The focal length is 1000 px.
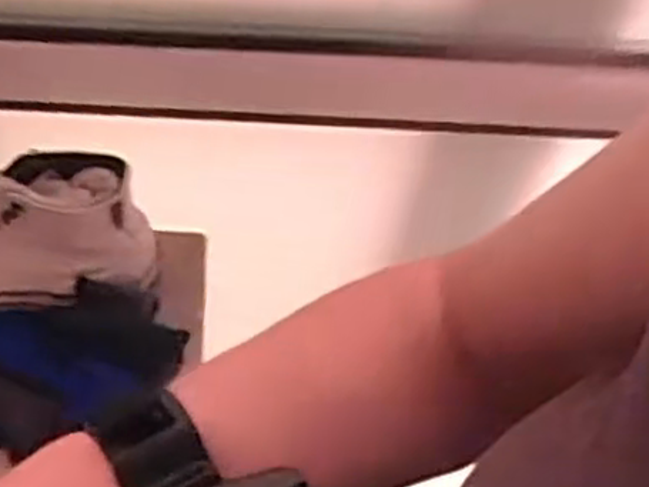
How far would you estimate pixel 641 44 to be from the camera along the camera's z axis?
651mm

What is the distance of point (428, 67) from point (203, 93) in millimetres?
146

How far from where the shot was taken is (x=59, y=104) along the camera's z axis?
0.669m

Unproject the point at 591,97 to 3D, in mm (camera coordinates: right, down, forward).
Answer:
(168, -95, 680)

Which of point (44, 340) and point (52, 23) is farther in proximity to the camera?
point (44, 340)

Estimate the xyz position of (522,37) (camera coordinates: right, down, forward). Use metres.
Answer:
(0.123, -0.130, 0.657)

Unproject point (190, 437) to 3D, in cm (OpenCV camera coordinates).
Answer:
(-5.2, 7.5, 38.8)

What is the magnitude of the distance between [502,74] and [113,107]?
0.255 m

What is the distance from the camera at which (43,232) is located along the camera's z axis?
658 mm

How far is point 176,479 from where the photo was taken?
0.381 m

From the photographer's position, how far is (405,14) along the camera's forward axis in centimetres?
62.8

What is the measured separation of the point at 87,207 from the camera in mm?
647

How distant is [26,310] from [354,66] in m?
0.281

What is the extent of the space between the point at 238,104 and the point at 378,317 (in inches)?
11.41

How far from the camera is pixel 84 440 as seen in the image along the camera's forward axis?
37.9 centimetres

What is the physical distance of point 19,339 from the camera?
678mm

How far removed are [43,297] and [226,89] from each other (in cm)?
19.3

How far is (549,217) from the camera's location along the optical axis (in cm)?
38.9

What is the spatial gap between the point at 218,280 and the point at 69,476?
0.435m

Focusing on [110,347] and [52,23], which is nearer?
[52,23]
